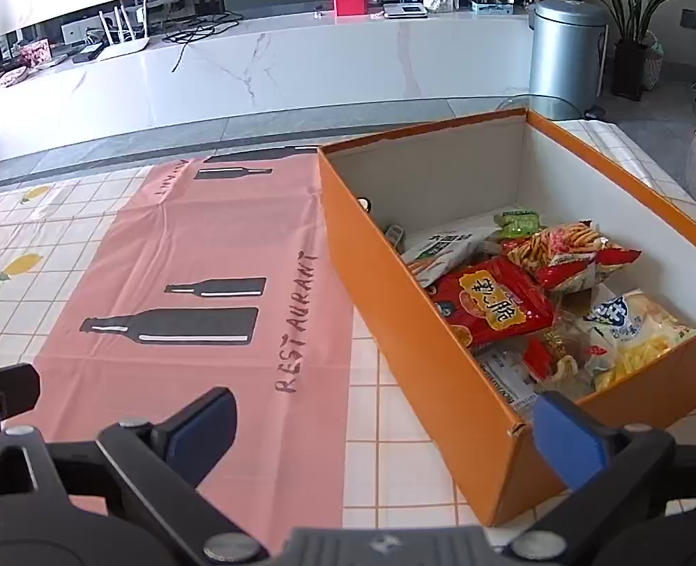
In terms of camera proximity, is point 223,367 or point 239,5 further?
point 239,5

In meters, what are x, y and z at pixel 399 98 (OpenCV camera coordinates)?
(0.177, -0.659, 1.785)

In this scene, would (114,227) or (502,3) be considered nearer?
(114,227)

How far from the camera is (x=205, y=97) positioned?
1.744 meters

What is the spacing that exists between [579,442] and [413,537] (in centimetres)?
5.8

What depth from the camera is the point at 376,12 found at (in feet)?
5.554

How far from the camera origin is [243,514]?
1.007ft

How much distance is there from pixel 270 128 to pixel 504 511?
5.259 ft

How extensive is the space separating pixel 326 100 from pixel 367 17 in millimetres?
333

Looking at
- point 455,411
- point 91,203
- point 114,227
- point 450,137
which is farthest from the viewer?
point 91,203

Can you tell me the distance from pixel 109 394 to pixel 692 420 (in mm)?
453

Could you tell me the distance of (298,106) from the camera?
1.788m

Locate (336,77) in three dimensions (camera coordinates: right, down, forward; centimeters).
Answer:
(-4.8, -71.2, 172.9)

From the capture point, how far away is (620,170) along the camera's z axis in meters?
0.369

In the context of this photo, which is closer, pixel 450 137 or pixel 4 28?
pixel 450 137

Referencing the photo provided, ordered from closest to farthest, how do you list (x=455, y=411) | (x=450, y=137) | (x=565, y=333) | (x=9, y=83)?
(x=455, y=411), (x=565, y=333), (x=450, y=137), (x=9, y=83)

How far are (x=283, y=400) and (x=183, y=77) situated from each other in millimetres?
1632

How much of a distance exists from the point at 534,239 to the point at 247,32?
5.163 ft

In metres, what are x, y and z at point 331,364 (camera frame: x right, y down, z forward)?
(-0.013, 0.062, 0.397)

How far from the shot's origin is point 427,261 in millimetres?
426

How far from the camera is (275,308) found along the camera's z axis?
45.0cm

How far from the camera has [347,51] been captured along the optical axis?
1675 mm

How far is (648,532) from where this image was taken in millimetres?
53
